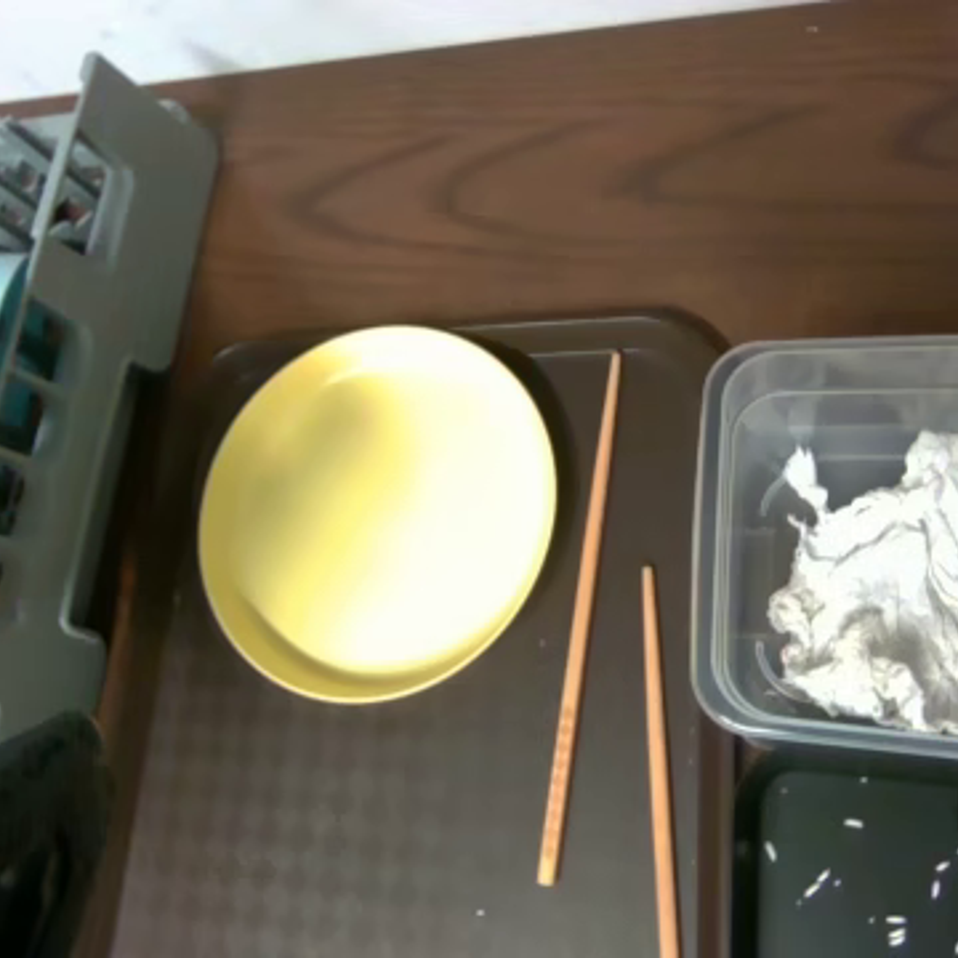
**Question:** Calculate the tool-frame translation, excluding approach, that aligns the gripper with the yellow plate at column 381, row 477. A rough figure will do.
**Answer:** Left by 0.07 m, then down by 0.11 m

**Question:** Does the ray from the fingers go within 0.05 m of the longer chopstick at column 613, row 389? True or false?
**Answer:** False

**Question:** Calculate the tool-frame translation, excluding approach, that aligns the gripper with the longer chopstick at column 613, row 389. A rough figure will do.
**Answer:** Right by 0.04 m, then down by 0.06 m

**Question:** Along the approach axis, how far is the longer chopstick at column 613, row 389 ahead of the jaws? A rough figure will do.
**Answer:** 0.32 m

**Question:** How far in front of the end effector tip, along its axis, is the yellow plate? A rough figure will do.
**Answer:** 0.32 m

